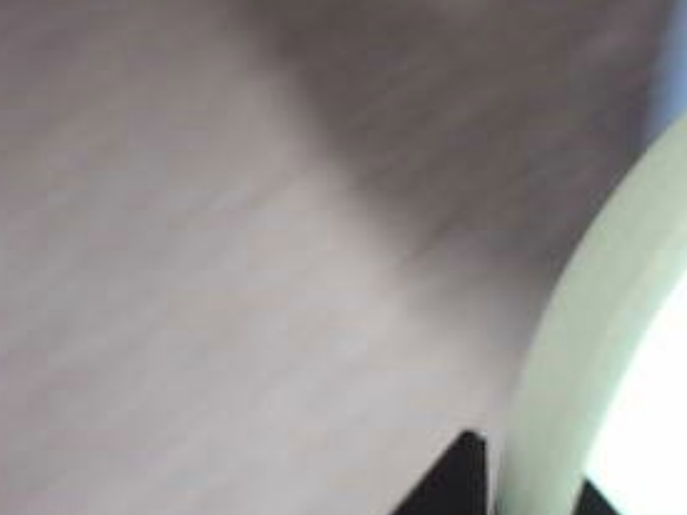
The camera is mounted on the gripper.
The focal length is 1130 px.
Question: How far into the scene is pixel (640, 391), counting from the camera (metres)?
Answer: Pixel (640, 391) sits about 0.143 metres away.

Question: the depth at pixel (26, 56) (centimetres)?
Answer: About 18.6 centimetres from the camera.

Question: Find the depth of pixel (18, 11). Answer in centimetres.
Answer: The depth is 18.4 centimetres.

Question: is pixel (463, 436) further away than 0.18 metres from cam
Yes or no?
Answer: No

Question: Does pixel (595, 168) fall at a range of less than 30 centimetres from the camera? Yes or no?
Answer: Yes

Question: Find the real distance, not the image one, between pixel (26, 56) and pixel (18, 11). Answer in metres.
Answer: About 0.007 metres apart.

